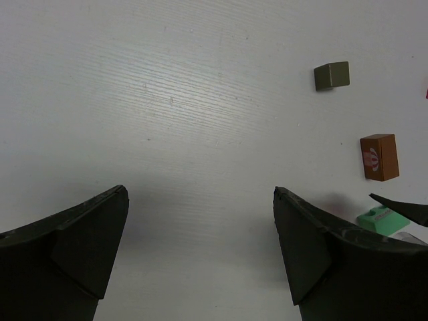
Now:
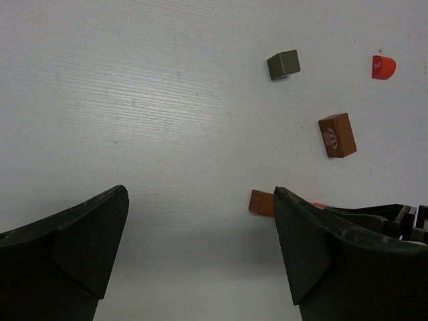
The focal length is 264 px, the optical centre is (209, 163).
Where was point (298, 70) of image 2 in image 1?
[347, 83]
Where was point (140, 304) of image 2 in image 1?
[153, 303]
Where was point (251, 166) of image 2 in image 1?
[282, 179]
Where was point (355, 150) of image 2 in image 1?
[397, 175]
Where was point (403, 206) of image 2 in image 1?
out of view
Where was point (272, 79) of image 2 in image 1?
[317, 90]
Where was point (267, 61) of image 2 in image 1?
[314, 70]
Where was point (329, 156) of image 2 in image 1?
[367, 178]
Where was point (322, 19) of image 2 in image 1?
[380, 29]
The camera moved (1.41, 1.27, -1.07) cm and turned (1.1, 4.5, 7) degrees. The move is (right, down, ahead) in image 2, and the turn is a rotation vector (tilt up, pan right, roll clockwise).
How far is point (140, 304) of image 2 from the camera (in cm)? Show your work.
Match in image 1: (153, 303)
Lens distortion: small
With the camera's turn undone = (153, 303) rotated by (-1.1, -4.5, -7) degrees = (149, 319)
Parallax in y = 319 − 304 = 15 px
Pixels from centre = 319 − 163 = 156 px
Depth = (focal length × move down − pixels from centre × move ahead) / parallax = (264 × 1.27 − 156 × (-1.07)) / 15 = (335.28 − (-166.92)) / 15 = 502.2 / 15 = 33.5 cm
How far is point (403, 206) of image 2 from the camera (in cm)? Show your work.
Match in image 1: out of view, so can't triangulate
Depth by eye ≈ 25.6 cm
